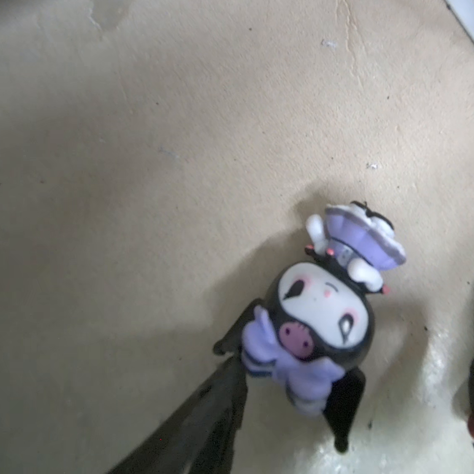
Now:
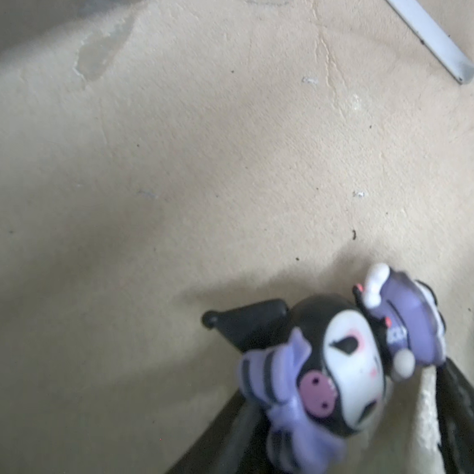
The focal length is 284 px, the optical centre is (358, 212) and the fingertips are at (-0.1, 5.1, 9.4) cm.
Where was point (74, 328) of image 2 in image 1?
[106, 274]
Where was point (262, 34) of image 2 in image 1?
out of view
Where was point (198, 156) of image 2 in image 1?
[217, 118]
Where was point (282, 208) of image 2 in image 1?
[297, 175]
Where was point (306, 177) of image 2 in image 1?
[322, 146]
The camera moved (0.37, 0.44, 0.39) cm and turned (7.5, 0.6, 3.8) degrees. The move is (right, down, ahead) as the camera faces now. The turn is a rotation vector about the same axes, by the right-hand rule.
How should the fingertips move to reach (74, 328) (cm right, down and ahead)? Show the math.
In image 1: (106, 274)
Lens distortion: small
Without the rotation = (106, 274) rotated by (-7.5, -0.6, -3.8) degrees = (96, 333)
Disparity in x = 96 − 74 = 22 px
Pixels from centre = 96 − 358 = -262 px
Depth = (focal length × move right − pixels from centre × move ahead) / disparity = (284 × 0.37 − (-262) × 0.39) / 22 = (105.08 − (-102.18)) / 22 = 207.26 / 22 = 9.4 cm
Right of the camera ≈ -9.4 cm
Down from the camera ≈ 3.6 cm
From the fingertips = (right, down, depth) − fingertips = (-9.4, 3.6, 9.4) − (-0.1, 5.1, 9.4) = (-9.3, -1.5, 0.0) cm
Would closing now pinch that exact spot? no
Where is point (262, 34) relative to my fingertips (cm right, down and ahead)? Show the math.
In image 1: out of view, so can't triangulate
Depth by eye ≈ 12.9 cm
Right of the camera ≈ -4.3 cm
Down from the camera ≈ -7.6 cm
From the fingertips = (right, down, depth) − fingertips = (-4.3, -7.6, 12.9) − (-0.1, 5.1, 9.4) = (-4.2, -12.7, 3.5) cm
Would closing now pinch that exact spot? no
